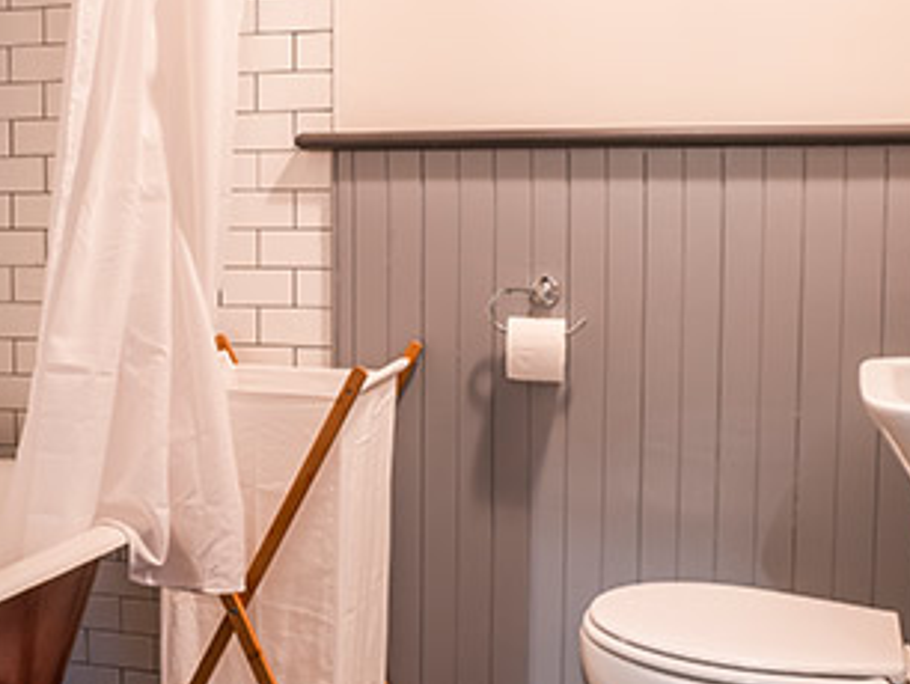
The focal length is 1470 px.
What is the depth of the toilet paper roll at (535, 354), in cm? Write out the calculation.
Endpoints: (535, 317), (535, 383)
True size ≈ 13.6 cm
Size in pixels = 383 − 317 = 66 px
Distance = focal length × true size / size in pixels = 1470 × 13.6 / 66 = 302.9 cm
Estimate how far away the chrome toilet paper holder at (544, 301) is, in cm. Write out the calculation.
Endpoints: (487, 312), (589, 320)
True size ≈ 21.5 cm
Size in pixels = √((589 − 487)² + (320 − 312)²) = 102 px
Distance = focal length × true size / size in pixels = 1470 × 21.5 / 102 = 309.9 cm
